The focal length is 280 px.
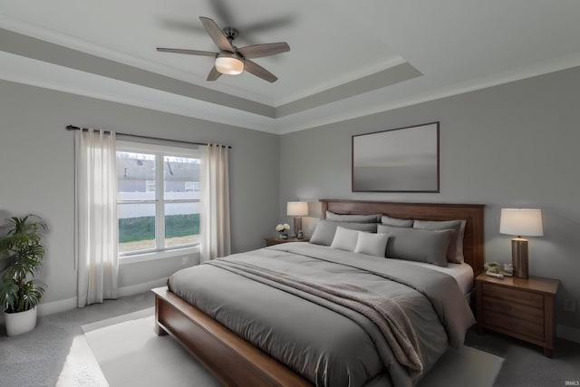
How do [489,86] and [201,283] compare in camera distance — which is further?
[489,86]

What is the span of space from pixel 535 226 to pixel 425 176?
1259mm

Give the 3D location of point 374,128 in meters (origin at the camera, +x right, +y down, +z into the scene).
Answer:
(1.22, -0.94, 4.10)

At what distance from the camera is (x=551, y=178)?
2.75 m

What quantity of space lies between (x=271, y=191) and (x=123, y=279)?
2748 mm

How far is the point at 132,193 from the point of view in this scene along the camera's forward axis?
3936 millimetres

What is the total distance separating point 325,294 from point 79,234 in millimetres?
3074

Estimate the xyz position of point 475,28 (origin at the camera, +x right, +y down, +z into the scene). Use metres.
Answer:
(1.45, -1.29, 2.22)

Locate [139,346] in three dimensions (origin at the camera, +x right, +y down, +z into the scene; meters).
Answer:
(-1.36, 1.39, 2.57)

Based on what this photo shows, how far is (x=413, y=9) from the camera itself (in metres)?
2.00

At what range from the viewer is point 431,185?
355cm

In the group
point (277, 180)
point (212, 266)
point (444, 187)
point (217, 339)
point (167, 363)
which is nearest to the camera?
point (217, 339)

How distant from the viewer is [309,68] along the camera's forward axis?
3480 mm

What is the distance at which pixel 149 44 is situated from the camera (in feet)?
9.67

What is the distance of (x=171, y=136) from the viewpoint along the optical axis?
4.12 metres

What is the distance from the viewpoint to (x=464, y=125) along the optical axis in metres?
3.30

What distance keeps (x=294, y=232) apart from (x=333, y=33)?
3138 millimetres

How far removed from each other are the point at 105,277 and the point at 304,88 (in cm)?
366

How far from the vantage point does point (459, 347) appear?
217cm

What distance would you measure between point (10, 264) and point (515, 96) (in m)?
5.47

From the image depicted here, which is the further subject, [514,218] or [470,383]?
[514,218]

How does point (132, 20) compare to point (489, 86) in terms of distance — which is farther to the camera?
point (489, 86)

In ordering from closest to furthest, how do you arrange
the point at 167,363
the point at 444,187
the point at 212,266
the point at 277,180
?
the point at 167,363 → the point at 212,266 → the point at 444,187 → the point at 277,180
